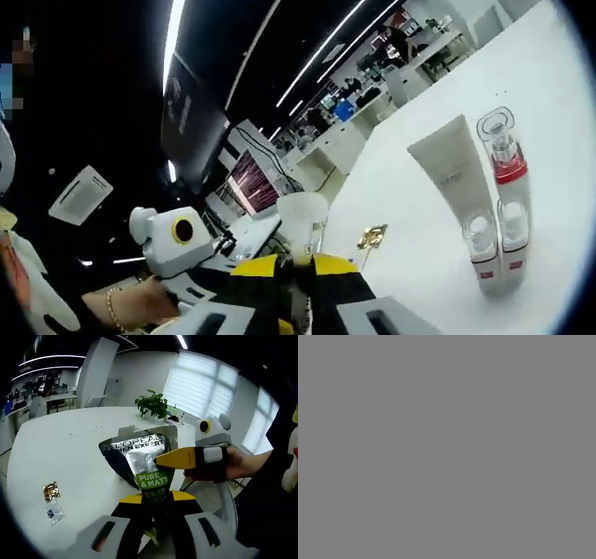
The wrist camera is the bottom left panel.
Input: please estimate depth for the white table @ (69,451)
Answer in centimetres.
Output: 32.3 cm
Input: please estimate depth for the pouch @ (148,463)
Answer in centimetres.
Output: 10.6 cm
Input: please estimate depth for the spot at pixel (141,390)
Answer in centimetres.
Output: 249.5 cm
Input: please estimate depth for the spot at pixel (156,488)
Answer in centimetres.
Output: 10.3 cm
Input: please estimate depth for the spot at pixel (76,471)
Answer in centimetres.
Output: 27.1 cm
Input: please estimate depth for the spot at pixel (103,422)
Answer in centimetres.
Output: 67.2 cm
